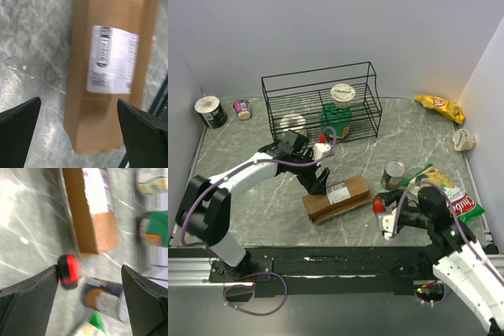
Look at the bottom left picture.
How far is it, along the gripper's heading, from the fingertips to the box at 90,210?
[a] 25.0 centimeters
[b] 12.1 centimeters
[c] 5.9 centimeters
b

